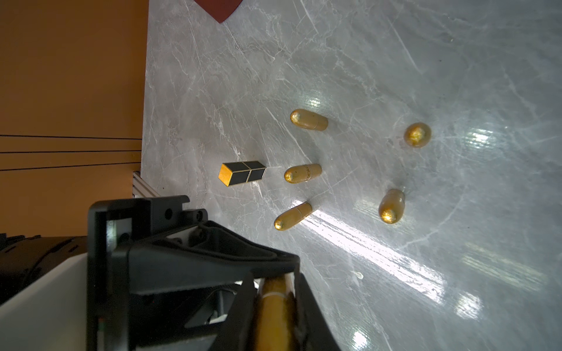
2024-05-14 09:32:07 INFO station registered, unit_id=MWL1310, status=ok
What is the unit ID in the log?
The unit ID in the log is MWL1310.

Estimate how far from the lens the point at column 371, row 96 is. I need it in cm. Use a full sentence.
The point at column 371, row 96 sits 22.4 cm from the camera.

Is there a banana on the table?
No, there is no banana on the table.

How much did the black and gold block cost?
I can't tell the block's price from the photo.

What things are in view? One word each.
Gripper, capsules, block, tabletop

